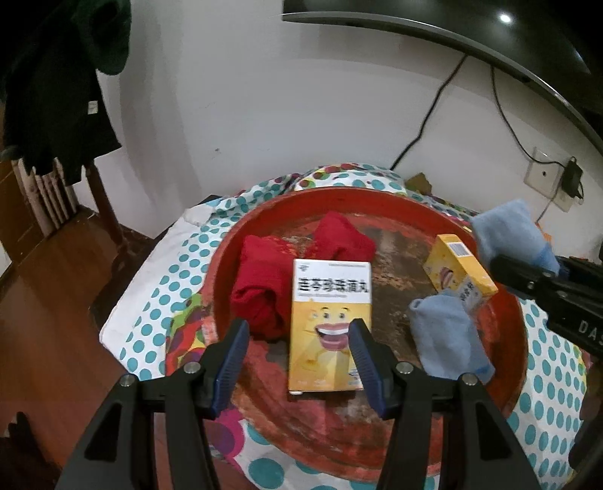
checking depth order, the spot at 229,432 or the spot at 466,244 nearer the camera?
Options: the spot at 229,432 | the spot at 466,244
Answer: the spot at 229,432
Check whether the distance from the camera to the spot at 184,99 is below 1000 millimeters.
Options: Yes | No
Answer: Yes
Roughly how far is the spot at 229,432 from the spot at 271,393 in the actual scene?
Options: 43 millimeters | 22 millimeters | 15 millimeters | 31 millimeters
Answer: 43 millimeters
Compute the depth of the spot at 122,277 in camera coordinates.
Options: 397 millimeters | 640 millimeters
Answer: 397 millimeters
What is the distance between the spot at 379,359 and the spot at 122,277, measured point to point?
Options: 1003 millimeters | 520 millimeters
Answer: 520 millimeters
